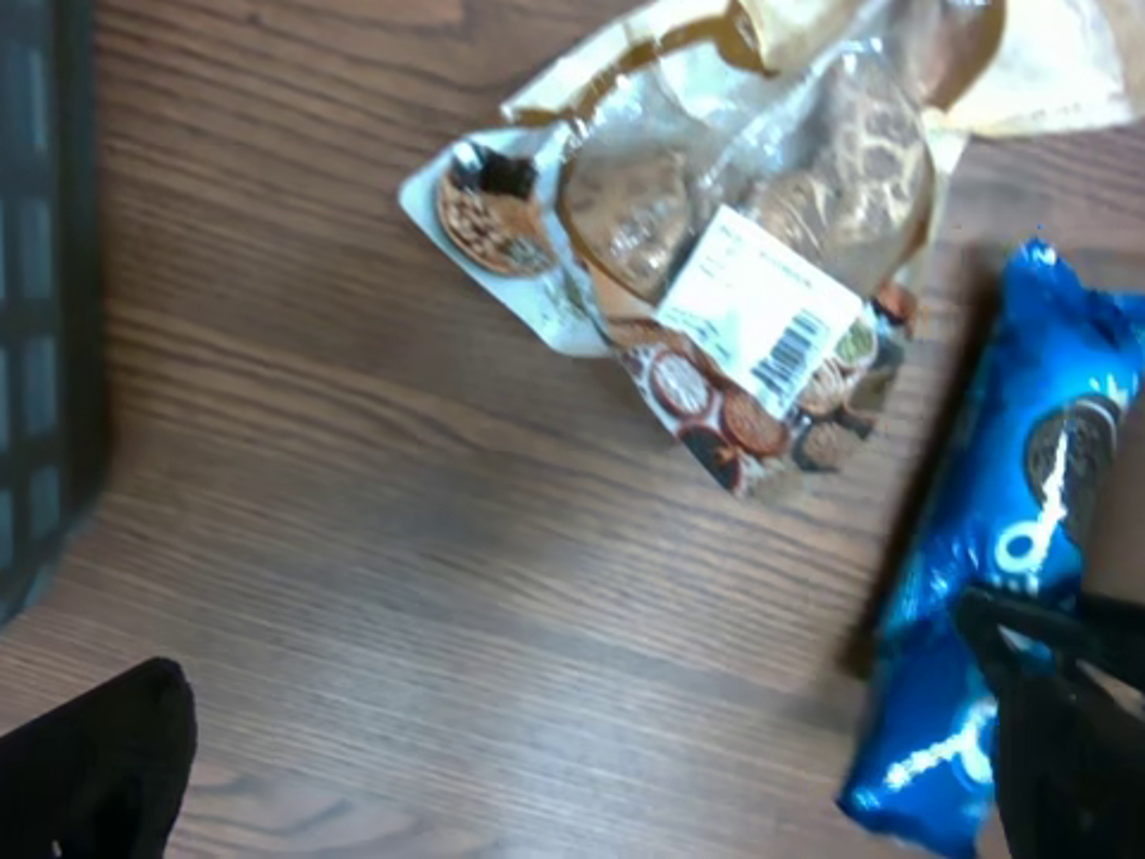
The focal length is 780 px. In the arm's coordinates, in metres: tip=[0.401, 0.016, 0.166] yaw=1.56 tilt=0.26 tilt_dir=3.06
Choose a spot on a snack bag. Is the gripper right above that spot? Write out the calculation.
Snack bag: pixel (692, 211)
Spot straight below the gripper: (571, 432)
Gap right in the picture: about 0.031 m
Gap up in the picture: about 0.069 m
Picture right, in the arm's axes = (cos(yaw), sin(yaw)) = (cos(1.56), sin(1.56)) = (0.011, 1.000)
Picture up, in the arm's axes = (-sin(yaw), cos(yaw)) = (-1.000, 0.011)
Move = gap right * picture right + gap up * picture up = 0.031 * (0.011, 1.000) + 0.069 * (-1.000, 0.011) = (-0.069, 0.032) m
Target = tip + move = (0.401, 0.016) + (-0.069, 0.032) = (0.332, 0.048) m
Distance to move = sqrt((-0.069)^2 + 0.032^2) = 0.076 m
Lined up (within 0.02 m)? 0.076 >= 0.02, so no
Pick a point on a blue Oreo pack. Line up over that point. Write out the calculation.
Blue Oreo pack: pixel (1005, 516)
Spot straight below the gripper: (571, 432)
Gap right in the picture: about 0.130 m
Gap up in the picture: about -0.018 m
Picture right, in the arm's axes = (cos(yaw), sin(yaw)) = (cos(1.56), sin(1.56)) = (0.011, 1.000)
Picture up, in the arm's axes = (-sin(yaw), cos(yaw)) = (-1.000, 0.011)
Move = gap right * picture right + gap up * picture up = 0.130 * (0.011, 1.000) + (-0.018) * (-1.000, 0.011) = (0.019, 0.130) m
Target = tip + move = (0.401, 0.016) + (0.019, 0.130) = (0.420, 0.146) m
Distance to move = sqrt(0.019^2 + 0.130^2) = 0.131 m
Lined up already (within 0.02 m)? 0.131 >= 0.02, so no
